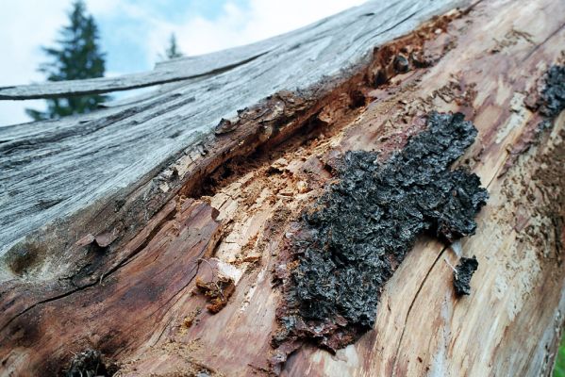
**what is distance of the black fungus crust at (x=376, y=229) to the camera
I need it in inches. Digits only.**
22.0

